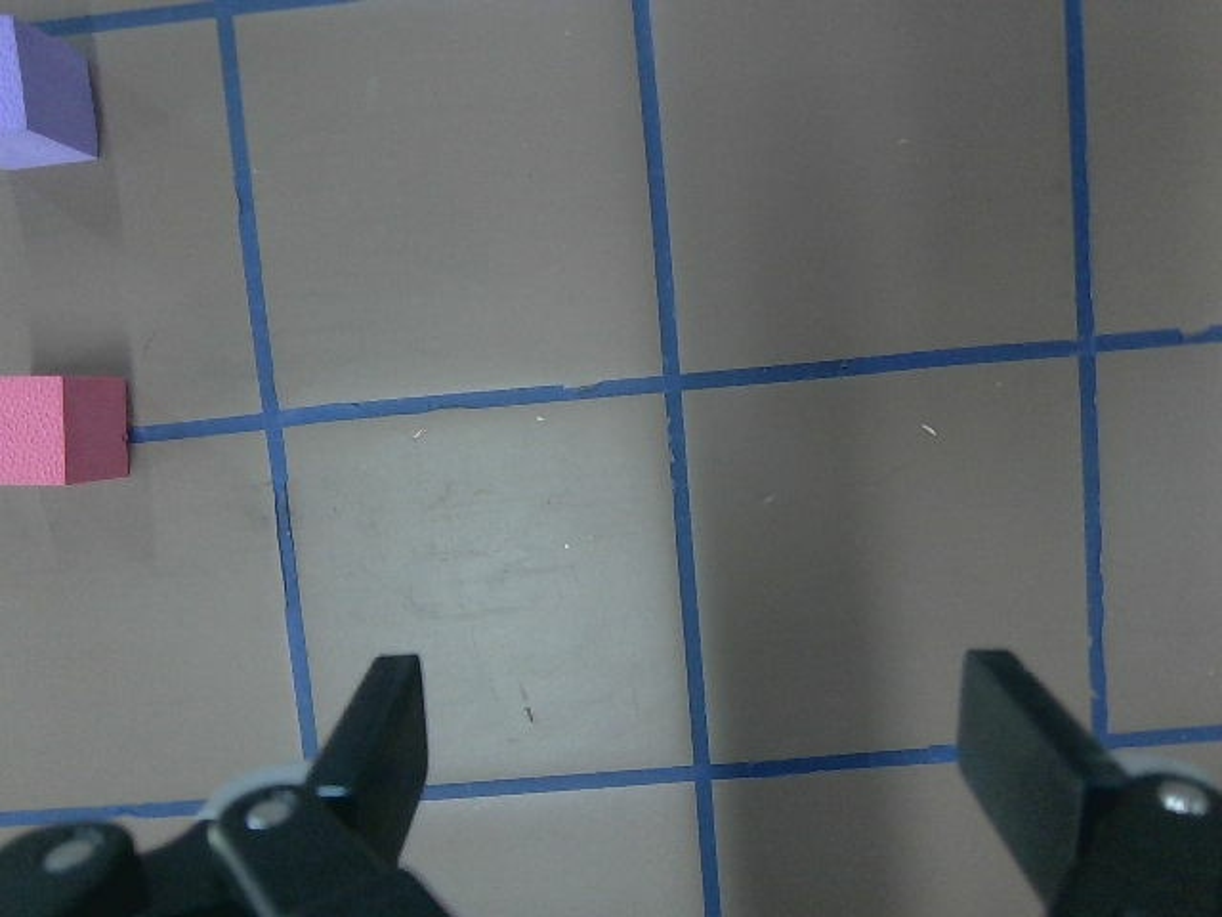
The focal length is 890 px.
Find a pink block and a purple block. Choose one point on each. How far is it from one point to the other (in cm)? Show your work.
Pink block: pixel (62, 421), depth ≈ 47.6 cm
Purple block: pixel (48, 125), depth ≈ 47.7 cm
Gap in the image plane ≈ 15.9 cm
Depth gap = 47.7 - 47.6 = 0.1 cm
Straight-line distance = sqrt(gap in the image plane^2 + depth gap^2) = sqrt(15.9^2 + 0.1^2) = 15.9 cm
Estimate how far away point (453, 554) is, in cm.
53.5
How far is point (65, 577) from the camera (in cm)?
54.4
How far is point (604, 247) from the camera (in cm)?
51.7
